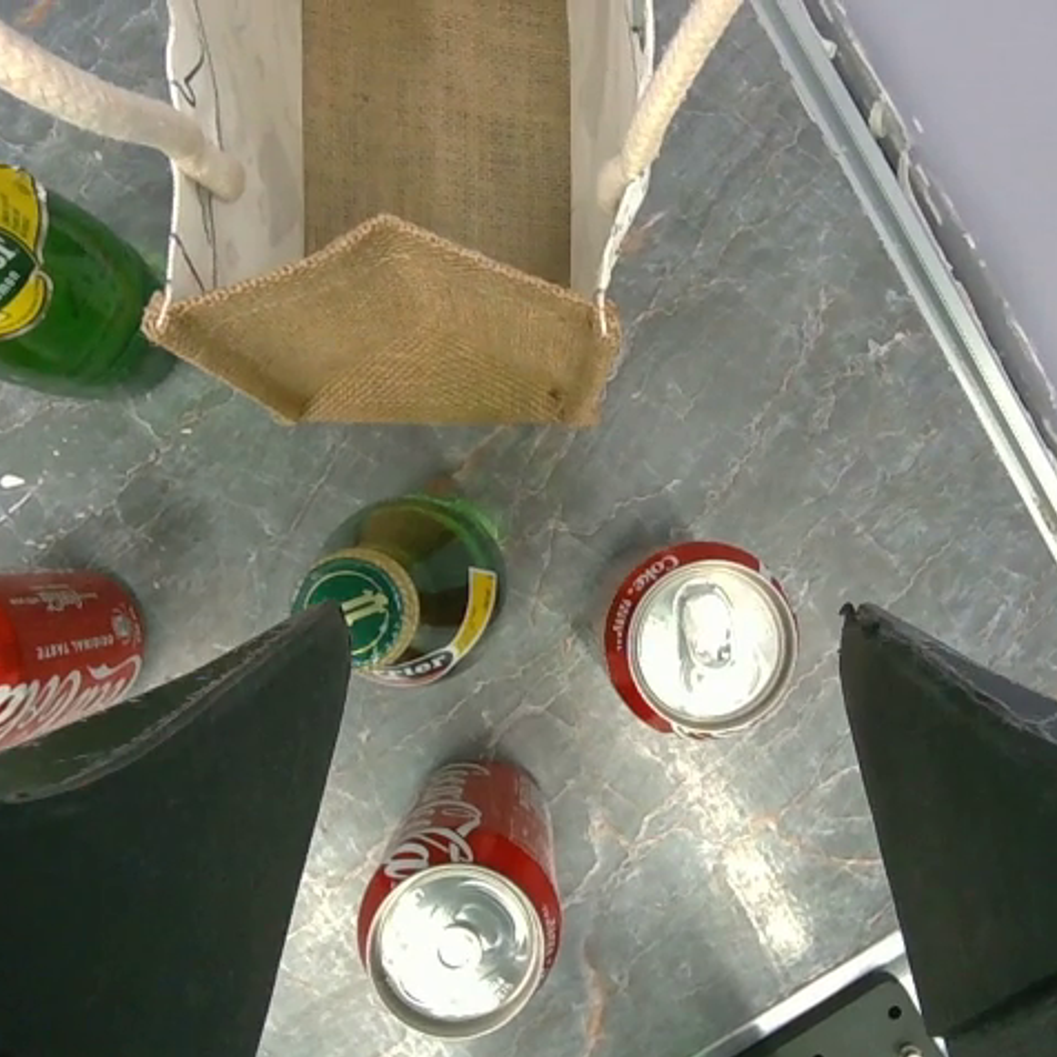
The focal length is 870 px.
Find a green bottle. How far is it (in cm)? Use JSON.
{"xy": [12, 278], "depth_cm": 25.6}
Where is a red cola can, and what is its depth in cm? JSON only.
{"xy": [3, 656], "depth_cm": 26.6}
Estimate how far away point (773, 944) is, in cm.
38.7
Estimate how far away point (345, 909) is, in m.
0.372
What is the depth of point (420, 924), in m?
0.261
